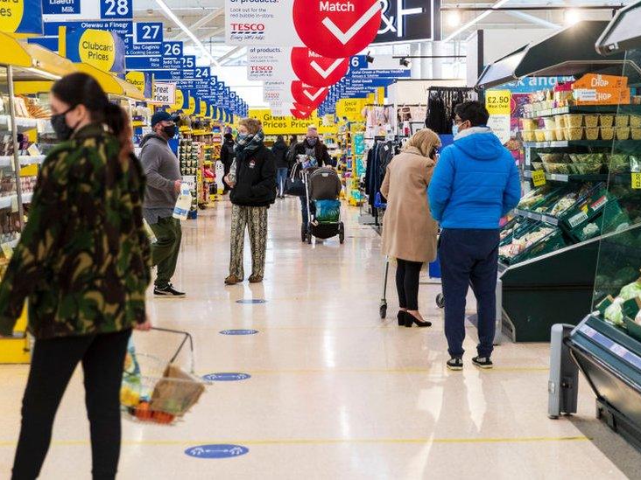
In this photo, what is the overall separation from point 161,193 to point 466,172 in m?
3.62

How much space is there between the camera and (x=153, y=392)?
3365 millimetres

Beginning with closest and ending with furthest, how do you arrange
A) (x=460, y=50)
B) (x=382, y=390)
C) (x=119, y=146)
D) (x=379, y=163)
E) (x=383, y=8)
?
(x=119, y=146)
(x=382, y=390)
(x=383, y=8)
(x=379, y=163)
(x=460, y=50)

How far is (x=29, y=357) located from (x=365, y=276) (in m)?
5.04

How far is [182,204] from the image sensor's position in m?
8.70

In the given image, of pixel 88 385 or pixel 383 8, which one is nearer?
pixel 88 385

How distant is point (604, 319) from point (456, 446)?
0.97 m

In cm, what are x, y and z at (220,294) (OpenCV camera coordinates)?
(-95, 51, 965)

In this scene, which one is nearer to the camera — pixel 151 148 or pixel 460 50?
pixel 151 148

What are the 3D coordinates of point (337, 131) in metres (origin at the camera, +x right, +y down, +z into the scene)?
(0.52, -3.34, 31.53)

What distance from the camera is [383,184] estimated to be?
864 cm

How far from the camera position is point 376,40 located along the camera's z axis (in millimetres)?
10326

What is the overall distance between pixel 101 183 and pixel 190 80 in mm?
23441

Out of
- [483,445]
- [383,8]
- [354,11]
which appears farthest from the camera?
[383,8]

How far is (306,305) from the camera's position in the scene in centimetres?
896

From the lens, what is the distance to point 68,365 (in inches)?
125

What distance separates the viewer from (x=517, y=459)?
4.49 meters

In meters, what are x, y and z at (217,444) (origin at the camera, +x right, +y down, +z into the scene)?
(-0.47, 0.94, 4.71)

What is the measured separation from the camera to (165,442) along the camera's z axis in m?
4.74

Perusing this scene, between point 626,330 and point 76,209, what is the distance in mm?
2730

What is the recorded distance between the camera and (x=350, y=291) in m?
9.78

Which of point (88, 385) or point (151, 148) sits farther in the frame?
point (151, 148)

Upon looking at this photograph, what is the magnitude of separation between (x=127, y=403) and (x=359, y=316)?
16.4 ft
